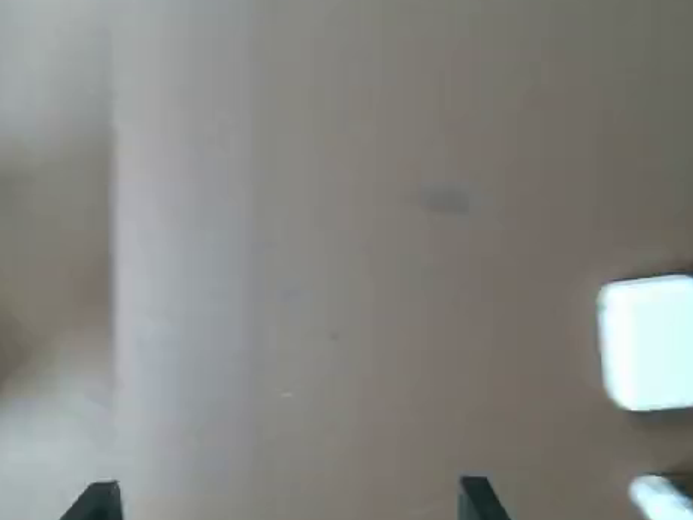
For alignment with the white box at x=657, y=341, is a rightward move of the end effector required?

Yep.

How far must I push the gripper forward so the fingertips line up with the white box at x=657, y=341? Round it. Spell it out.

Thirty-one centimetres.

